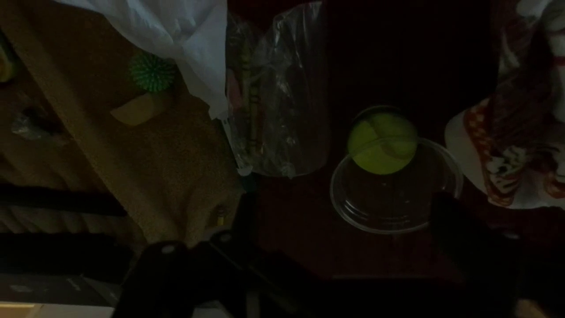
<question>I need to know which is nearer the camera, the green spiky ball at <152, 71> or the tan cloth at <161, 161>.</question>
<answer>the green spiky ball</answer>
